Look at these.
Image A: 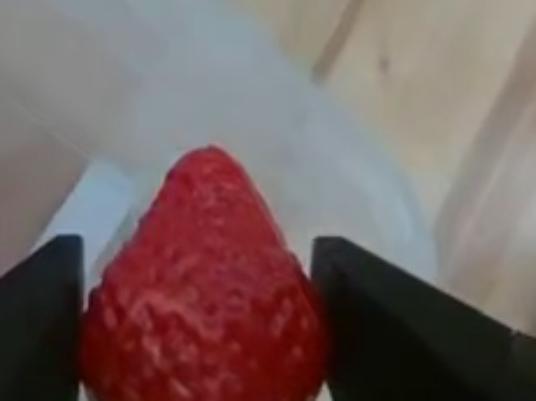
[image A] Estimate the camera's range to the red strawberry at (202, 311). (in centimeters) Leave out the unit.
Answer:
8.7
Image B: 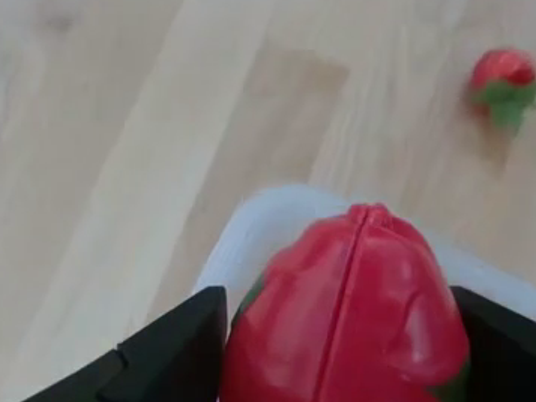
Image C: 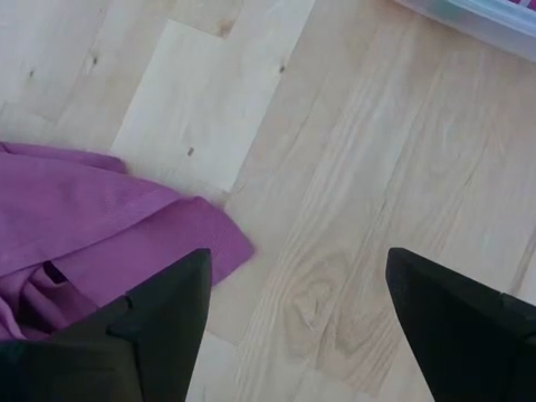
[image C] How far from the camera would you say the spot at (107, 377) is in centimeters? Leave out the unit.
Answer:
5.2
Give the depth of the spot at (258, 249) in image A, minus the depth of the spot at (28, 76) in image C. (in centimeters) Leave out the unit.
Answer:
-17.6
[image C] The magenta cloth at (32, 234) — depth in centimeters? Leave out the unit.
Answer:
23.0
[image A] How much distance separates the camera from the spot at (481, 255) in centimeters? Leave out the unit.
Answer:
19.7
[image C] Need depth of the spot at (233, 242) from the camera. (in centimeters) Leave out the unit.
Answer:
24.0
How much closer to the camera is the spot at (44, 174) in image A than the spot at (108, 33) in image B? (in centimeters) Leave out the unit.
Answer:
12.1
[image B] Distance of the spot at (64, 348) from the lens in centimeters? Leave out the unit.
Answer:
22.1
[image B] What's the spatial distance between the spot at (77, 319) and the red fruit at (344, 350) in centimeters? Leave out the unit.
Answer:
18.0
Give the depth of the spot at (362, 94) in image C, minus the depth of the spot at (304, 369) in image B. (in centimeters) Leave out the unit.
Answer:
16.4
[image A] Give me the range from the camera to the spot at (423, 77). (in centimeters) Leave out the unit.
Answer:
18.1
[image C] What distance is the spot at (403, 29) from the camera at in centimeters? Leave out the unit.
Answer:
24.2
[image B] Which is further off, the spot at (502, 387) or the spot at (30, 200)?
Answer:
spot at (30, 200)
